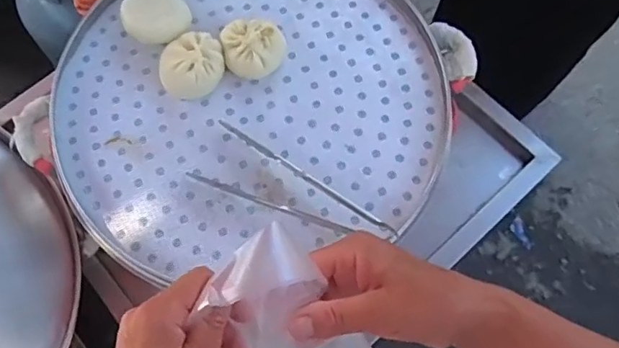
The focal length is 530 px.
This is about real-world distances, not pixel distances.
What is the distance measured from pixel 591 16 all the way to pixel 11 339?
41.19 inches

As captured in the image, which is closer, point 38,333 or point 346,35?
point 38,333

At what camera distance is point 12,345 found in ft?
1.907

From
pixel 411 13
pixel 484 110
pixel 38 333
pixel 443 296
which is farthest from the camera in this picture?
pixel 484 110

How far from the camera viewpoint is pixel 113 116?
2.077ft

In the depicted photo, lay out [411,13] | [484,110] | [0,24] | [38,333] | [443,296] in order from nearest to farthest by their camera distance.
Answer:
1. [443,296]
2. [38,333]
3. [411,13]
4. [484,110]
5. [0,24]

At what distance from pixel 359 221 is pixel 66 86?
1.288 ft

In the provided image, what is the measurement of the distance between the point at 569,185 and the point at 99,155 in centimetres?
131.9

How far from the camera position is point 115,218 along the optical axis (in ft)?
1.944

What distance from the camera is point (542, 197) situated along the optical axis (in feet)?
4.944

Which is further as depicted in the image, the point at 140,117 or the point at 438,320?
the point at 140,117

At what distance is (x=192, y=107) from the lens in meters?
0.644

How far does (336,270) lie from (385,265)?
1.33 inches

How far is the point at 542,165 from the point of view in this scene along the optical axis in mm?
810

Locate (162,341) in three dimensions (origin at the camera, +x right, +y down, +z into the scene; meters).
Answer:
(-0.086, 0.097, 0.307)

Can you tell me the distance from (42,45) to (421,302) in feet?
3.432

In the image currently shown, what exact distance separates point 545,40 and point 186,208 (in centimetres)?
84.1

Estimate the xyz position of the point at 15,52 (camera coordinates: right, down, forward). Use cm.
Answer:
(-90.5, -37.4, 154.1)

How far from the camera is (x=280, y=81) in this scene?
0.663 meters

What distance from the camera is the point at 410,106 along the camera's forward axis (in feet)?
2.167

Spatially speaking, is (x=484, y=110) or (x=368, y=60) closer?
(x=368, y=60)

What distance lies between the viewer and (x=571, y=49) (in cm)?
108.0

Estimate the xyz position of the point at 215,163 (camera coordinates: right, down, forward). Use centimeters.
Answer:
(-11.2, -1.3, 62.5)
